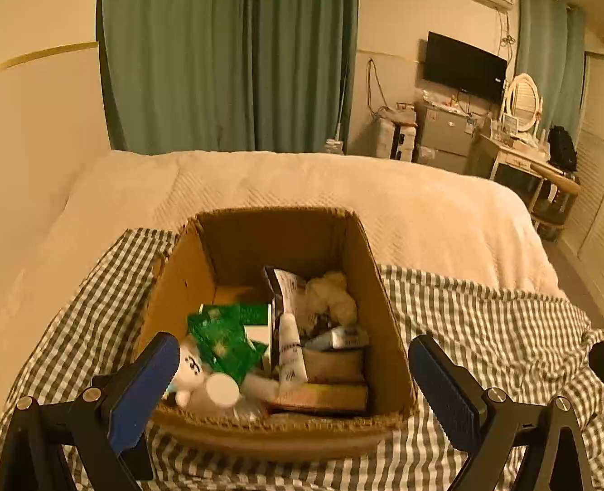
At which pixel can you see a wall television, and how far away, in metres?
(462, 66), 1.560 metres

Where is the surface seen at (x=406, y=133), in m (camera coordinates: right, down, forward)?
(0.700, -0.755, 1.668)

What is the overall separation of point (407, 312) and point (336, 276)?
13.0 centimetres

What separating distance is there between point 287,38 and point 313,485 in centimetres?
247.5

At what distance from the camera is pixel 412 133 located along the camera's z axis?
1.671 metres

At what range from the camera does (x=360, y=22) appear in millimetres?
1597

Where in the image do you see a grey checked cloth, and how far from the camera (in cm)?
(485, 322), 39.0 cm

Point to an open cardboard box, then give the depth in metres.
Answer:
(367, 281), 0.294 metres

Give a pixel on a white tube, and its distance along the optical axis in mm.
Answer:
[290, 348], 268 mm

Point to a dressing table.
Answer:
(526, 158)

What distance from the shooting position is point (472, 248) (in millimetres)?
500

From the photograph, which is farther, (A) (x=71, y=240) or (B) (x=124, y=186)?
(B) (x=124, y=186)

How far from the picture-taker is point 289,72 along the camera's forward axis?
195.6 cm

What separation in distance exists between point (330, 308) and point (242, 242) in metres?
0.149

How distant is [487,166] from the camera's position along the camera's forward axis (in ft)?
5.620

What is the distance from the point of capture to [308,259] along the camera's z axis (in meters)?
0.398

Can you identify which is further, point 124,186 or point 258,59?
point 258,59

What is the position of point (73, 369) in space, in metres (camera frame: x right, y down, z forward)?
(-0.301, 0.161, 0.246)

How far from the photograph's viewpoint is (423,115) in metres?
1.653

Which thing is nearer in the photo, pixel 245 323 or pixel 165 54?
pixel 245 323

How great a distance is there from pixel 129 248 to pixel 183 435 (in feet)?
1.223

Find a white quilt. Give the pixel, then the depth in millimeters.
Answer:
(304,190), 574 millimeters

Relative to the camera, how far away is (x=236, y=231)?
36.6cm
